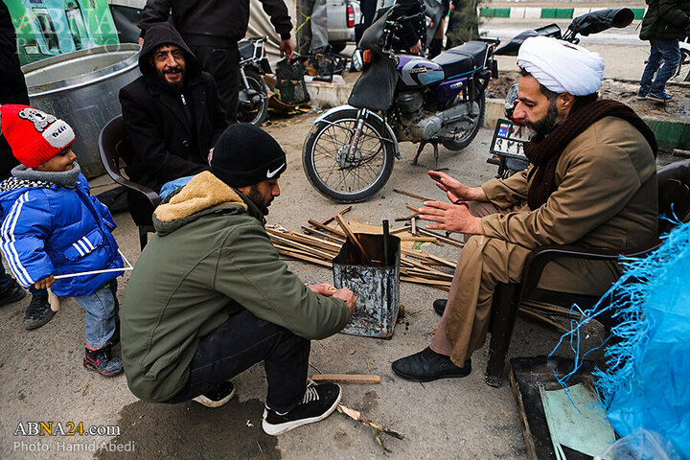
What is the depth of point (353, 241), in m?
2.600
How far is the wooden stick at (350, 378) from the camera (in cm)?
234.8
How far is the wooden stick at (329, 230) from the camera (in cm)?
373.9
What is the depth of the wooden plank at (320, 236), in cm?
368.4
